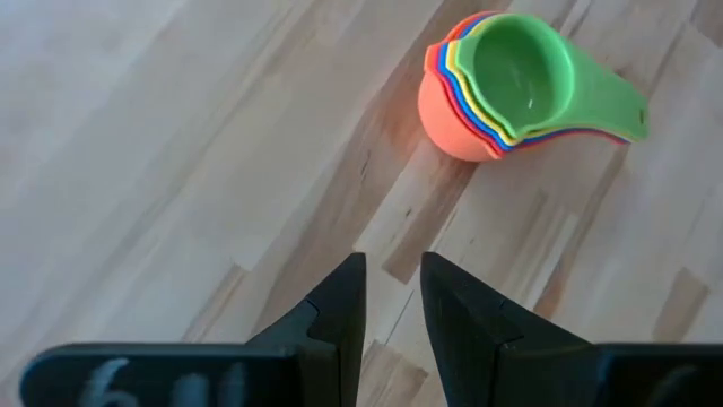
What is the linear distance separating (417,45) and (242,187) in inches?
6.22

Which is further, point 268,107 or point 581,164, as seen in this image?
point 581,164

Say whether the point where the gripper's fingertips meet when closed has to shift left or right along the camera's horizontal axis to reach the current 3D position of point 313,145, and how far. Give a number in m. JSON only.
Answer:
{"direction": "left", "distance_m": 0.043}

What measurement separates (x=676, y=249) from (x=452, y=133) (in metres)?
0.218

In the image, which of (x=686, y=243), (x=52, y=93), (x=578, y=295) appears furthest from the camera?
(x=686, y=243)

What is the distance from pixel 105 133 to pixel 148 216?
5.6cm

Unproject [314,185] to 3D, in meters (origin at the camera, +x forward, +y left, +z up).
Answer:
(0.239, 0.032, 0.013)

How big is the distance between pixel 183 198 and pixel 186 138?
38mm

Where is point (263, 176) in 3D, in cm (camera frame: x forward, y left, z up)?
(23.3, 6.4, 1.9)

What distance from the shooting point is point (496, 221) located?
26.0 centimetres

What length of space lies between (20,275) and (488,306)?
0.832ft

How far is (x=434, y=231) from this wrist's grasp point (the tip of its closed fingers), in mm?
146

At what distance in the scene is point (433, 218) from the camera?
251 mm

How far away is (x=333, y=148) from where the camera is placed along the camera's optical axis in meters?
0.244

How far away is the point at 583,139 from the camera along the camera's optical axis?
28.1cm

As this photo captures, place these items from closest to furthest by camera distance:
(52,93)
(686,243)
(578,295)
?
(52,93), (578,295), (686,243)

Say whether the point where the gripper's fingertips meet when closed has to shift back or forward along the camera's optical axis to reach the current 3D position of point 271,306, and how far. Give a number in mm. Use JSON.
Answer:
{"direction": "forward", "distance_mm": 116}

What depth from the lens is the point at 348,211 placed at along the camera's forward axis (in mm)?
241

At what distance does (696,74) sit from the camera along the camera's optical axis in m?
0.309

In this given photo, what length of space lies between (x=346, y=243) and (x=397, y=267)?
0.123 feet

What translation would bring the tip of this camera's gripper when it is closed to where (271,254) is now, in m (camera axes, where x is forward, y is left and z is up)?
(0.120, 0.068, -0.011)

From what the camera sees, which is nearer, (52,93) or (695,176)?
(52,93)

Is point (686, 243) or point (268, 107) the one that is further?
point (686, 243)

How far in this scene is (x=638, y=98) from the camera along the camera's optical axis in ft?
0.719

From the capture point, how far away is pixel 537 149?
27.2cm

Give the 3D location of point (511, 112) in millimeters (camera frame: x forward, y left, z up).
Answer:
(202, -82, 52)

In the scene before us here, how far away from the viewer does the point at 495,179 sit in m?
0.263
